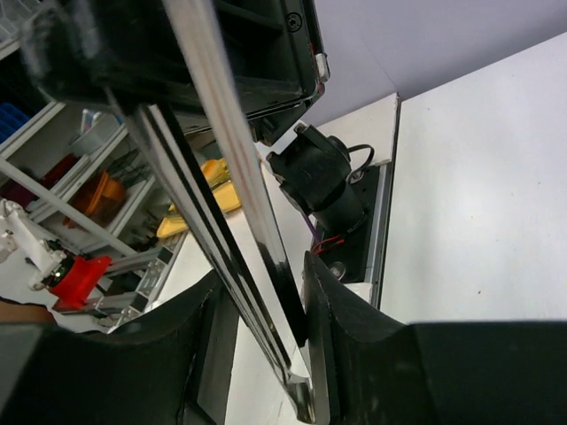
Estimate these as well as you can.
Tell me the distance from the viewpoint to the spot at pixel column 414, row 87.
about 61 cm
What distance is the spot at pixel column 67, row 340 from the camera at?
about 4 cm
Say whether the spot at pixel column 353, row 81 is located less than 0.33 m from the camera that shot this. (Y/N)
N
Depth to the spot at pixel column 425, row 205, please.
about 42 cm
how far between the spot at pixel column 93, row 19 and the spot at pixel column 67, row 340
about 6 cm
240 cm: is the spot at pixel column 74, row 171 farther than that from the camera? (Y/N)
N
